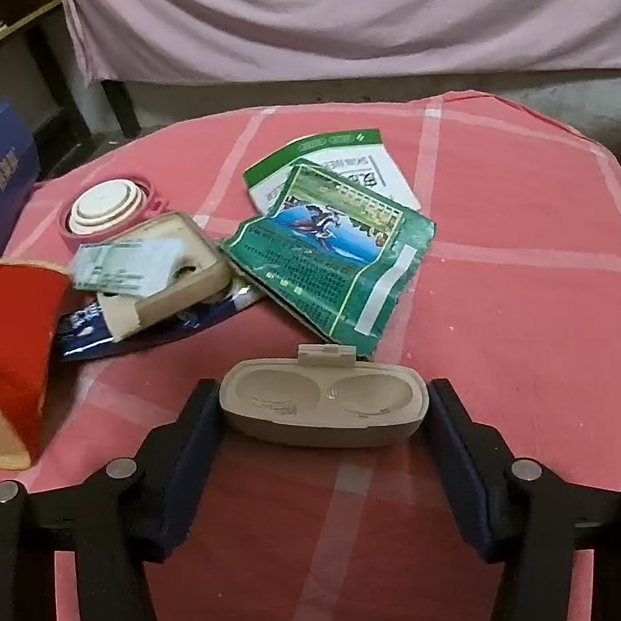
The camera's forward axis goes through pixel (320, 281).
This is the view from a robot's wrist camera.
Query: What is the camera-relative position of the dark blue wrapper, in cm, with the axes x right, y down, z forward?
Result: (-7.9, 1.9, 13.4)
